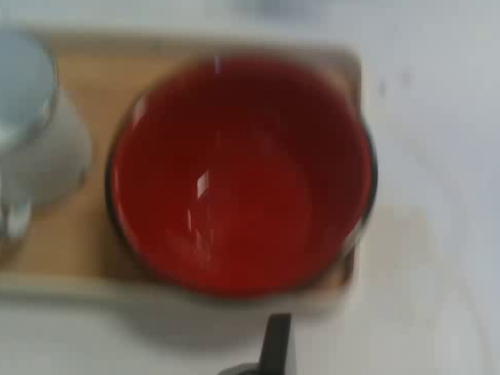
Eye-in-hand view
For a two-finger grasp, how wide is the red bowl? Reply in plain English.

I'd put it at 149 millimetres.

Tell which is farther away: the mug or the tray. Reply in plain English.

Farther: the tray

Let me know the depth of the red bowl. Reply in plain English.

That's 392 millimetres.

